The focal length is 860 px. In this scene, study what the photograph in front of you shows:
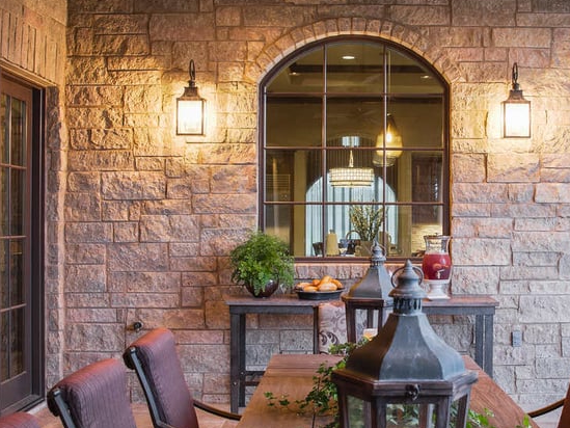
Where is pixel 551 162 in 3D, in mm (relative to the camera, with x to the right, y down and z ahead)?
(1726, -336, 5445)

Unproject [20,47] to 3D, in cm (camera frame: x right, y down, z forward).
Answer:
(-142, -90, 491)

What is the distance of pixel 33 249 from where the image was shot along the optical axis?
5.55 meters

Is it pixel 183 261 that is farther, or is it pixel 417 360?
pixel 183 261

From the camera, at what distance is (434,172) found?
222 inches

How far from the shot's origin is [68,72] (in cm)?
570

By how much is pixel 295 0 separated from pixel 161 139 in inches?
48.5

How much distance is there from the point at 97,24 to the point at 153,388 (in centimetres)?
364

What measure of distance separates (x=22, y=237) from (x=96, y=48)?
1.28 m

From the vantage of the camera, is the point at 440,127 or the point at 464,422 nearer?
the point at 464,422

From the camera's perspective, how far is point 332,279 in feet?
17.8

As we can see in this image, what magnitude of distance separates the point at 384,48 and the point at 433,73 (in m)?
0.36

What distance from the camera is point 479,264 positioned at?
17.9 feet

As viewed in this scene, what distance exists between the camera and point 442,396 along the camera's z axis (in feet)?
4.18

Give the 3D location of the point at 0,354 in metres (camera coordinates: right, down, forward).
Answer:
(-1.58, 0.79, 5.03)

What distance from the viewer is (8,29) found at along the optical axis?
4761 mm

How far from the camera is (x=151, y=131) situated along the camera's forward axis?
565cm

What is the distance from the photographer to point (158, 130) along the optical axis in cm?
564

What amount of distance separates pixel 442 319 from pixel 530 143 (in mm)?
1263

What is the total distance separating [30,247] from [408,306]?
4.52 m

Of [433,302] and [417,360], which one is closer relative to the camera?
[417,360]
